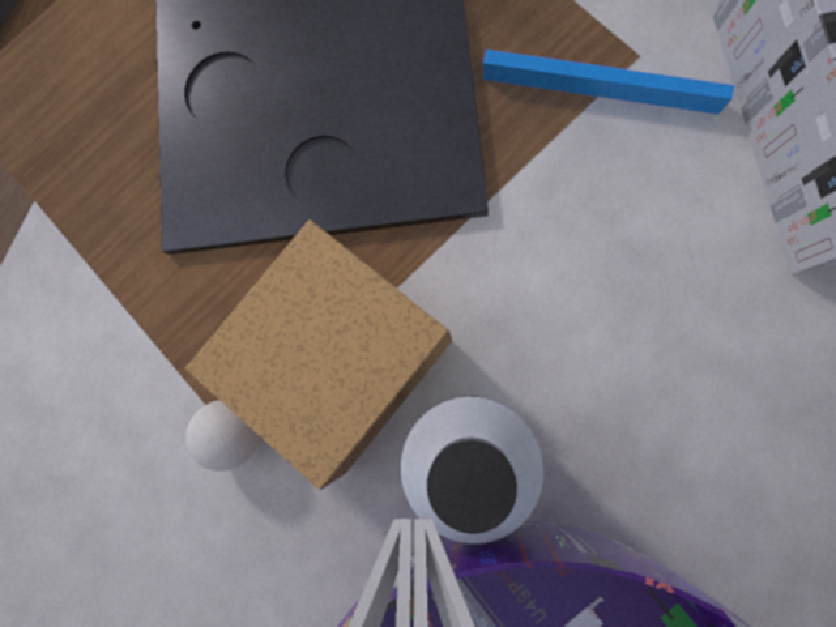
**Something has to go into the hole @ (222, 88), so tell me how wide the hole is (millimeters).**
53

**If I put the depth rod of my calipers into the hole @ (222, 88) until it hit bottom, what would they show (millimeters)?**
3

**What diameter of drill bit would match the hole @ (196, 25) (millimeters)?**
7

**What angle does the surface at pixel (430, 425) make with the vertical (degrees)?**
30

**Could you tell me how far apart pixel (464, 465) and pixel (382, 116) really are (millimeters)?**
238

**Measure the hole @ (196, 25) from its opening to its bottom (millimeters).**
4

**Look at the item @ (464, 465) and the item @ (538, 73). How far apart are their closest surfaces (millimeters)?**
196

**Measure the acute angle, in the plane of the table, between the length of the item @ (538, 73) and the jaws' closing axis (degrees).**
12

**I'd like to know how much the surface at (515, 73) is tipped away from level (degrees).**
88

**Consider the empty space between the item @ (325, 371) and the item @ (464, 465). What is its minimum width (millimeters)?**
17

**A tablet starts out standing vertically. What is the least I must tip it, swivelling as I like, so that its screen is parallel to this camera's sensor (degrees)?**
80

